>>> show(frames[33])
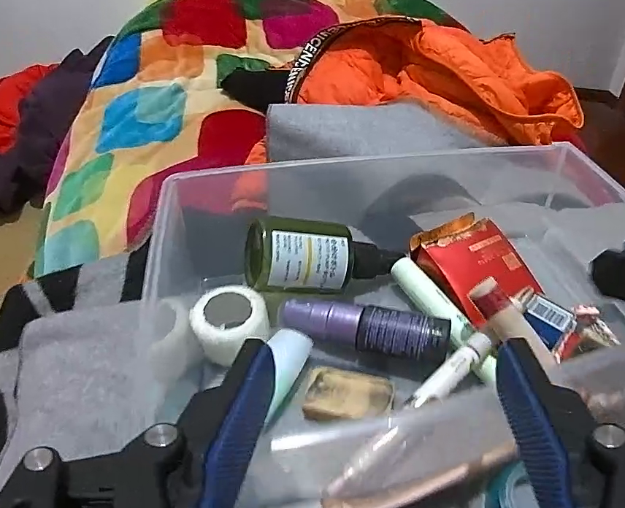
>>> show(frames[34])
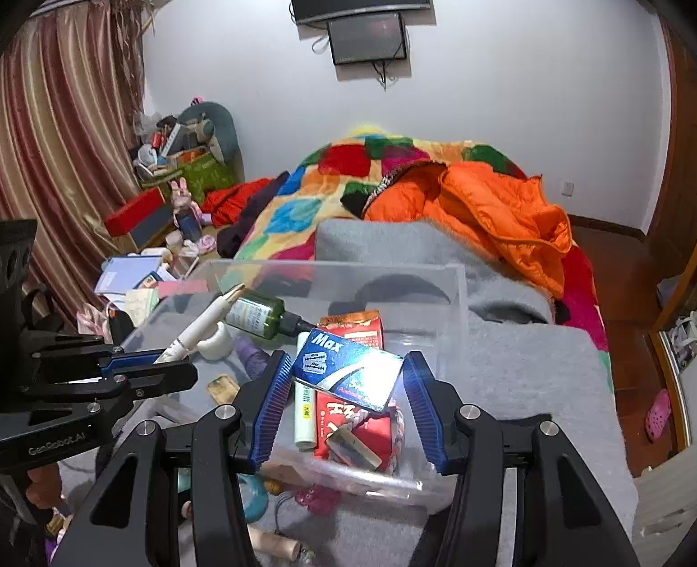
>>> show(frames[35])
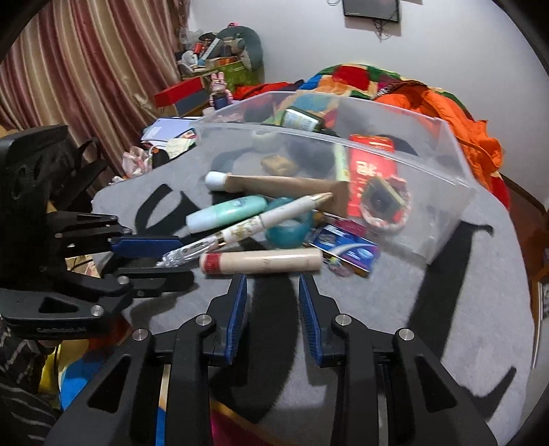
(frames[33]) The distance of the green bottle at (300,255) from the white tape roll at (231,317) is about 0.048m.
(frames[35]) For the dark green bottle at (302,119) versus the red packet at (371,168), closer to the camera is the red packet.
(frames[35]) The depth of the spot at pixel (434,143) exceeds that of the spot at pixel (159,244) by 0.042m.
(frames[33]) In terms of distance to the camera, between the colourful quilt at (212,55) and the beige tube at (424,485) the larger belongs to the colourful quilt.
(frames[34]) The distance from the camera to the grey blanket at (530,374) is 0.187m.
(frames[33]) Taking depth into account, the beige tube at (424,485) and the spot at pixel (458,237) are 0.154m apart.
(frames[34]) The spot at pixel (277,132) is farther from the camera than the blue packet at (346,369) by 1.456m.
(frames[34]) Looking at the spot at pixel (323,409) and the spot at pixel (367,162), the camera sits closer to the spot at pixel (323,409).
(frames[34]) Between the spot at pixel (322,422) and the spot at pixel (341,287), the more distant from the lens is the spot at pixel (341,287).
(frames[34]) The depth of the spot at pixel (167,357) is 0.136m.
